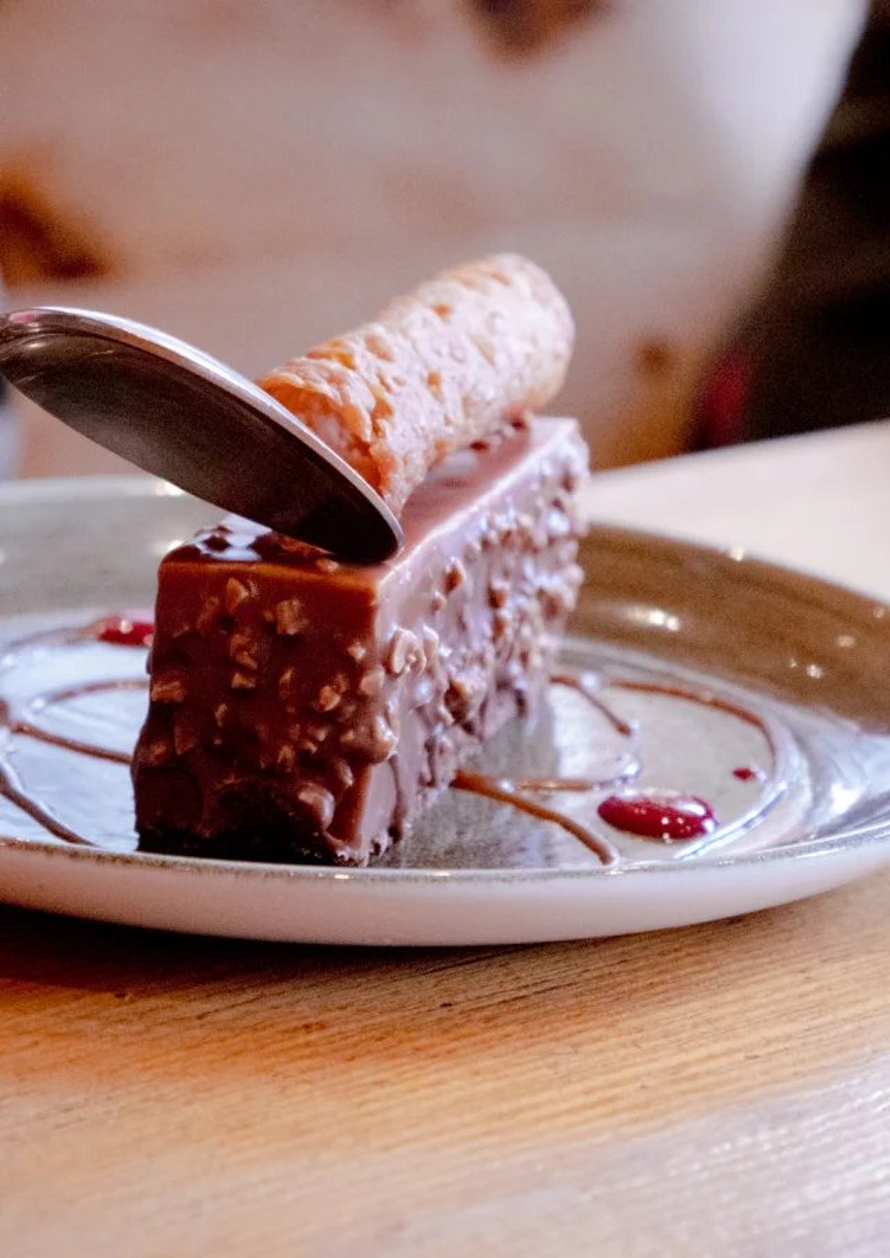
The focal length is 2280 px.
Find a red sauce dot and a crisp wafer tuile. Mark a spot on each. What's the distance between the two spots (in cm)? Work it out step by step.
Red sauce dot: pixel (658, 815), depth: about 36.8 cm
Crisp wafer tuile: pixel (433, 370), depth: about 38.2 cm
Offset in the image plane: about 8.2 cm
Depth offset = 38.2 - 36.8 = 1.4 cm
Straight-line distance = sqrt(offset in the image plane^2 + depth offset^2) = sqrt(8.2^2 + 1.4^2) = 8.3 cm
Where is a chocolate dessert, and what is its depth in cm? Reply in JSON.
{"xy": [392, 637], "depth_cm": 34.5}
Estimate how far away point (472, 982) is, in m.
0.318
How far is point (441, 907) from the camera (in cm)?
30.4
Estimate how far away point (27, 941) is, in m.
0.316
